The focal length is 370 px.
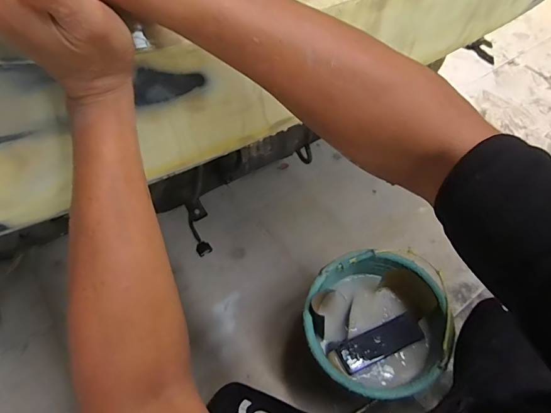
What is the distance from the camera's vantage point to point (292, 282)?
104.6cm

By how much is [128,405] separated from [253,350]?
0.722m

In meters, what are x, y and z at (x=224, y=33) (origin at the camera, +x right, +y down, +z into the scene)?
(-0.031, -0.105, 0.226)

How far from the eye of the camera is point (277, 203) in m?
1.167

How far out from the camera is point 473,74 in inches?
62.53

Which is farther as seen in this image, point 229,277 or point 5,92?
point 229,277

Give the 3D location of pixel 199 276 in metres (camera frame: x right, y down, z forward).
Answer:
(-0.215, 0.196, 1.047)

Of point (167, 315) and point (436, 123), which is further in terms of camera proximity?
point (167, 315)

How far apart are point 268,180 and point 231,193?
0.127m

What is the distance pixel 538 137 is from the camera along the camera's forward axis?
1.367m

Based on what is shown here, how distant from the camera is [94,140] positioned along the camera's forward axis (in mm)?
251

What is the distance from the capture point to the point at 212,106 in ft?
1.200

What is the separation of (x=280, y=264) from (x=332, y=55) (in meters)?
0.887

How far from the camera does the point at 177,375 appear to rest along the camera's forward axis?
268 millimetres

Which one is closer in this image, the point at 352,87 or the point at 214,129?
the point at 352,87

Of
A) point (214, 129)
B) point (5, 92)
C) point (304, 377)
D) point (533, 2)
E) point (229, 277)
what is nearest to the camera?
point (5, 92)

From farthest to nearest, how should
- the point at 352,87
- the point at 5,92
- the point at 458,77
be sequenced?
1. the point at 458,77
2. the point at 5,92
3. the point at 352,87

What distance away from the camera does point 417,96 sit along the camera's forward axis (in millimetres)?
247

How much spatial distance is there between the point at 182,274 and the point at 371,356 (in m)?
0.546

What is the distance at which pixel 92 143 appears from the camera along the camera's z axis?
0.824 ft

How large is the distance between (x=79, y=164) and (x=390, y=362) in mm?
717

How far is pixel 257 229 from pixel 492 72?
126.9 cm

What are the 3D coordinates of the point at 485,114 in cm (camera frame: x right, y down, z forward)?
(82.4, -36.2, 145.9)
